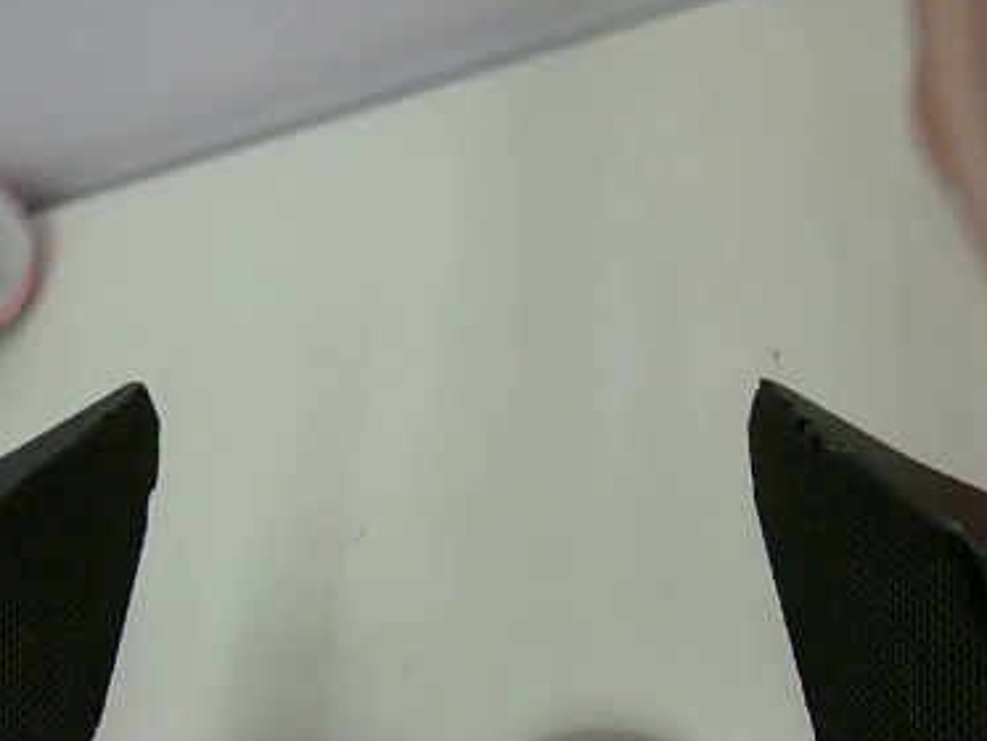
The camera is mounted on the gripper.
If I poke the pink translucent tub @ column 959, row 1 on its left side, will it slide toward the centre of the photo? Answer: no
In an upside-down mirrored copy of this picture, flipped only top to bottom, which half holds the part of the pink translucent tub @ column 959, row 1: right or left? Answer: right
